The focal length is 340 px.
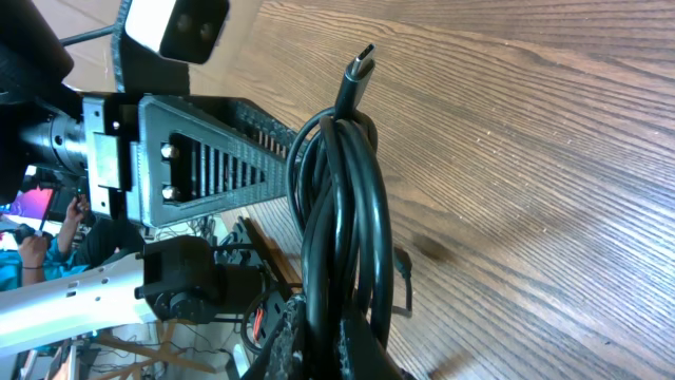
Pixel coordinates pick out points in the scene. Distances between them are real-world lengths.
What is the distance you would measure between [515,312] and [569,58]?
0.206 meters

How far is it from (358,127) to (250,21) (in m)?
0.860

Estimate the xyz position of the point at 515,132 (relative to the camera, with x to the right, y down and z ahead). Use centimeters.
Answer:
(15.4, -4.8, 29.0)

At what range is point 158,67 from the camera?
0.640ft

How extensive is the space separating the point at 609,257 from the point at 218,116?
0.271m

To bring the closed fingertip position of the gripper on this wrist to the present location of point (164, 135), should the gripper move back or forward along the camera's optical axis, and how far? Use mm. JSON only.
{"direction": "forward", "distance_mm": 67}

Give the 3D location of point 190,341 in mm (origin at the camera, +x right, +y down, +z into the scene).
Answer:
(-967, 1026, 2281)

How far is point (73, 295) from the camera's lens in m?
0.341

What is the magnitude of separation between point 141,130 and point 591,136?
0.293 metres

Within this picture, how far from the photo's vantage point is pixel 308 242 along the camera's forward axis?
9.1 centimetres

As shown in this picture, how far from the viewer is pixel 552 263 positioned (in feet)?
0.807

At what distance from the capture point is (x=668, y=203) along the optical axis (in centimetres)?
21.0

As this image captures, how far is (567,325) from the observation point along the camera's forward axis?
230mm

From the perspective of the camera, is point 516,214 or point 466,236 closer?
point 516,214

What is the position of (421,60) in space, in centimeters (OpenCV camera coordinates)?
(9.9, -14.6, 39.1)

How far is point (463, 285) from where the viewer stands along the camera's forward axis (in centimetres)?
28.9

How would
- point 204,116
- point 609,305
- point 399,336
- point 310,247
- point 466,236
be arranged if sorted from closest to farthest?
point 310,247 < point 204,116 < point 609,305 < point 466,236 < point 399,336

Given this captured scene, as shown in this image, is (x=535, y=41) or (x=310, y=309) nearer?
(x=310, y=309)

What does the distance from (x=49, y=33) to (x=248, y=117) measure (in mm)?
117

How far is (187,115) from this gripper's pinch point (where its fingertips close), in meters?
0.118

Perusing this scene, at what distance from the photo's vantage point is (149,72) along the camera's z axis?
0.624ft

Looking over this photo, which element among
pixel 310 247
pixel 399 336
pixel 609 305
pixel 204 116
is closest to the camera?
pixel 310 247

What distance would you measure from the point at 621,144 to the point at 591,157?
19 mm

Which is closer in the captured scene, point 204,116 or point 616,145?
point 204,116

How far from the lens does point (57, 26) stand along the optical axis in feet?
2.111

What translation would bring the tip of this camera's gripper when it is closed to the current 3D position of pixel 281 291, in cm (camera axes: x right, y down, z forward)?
(-6.7, 9.5, 33.5)

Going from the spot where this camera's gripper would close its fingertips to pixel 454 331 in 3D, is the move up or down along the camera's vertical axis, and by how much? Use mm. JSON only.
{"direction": "down", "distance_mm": 85}
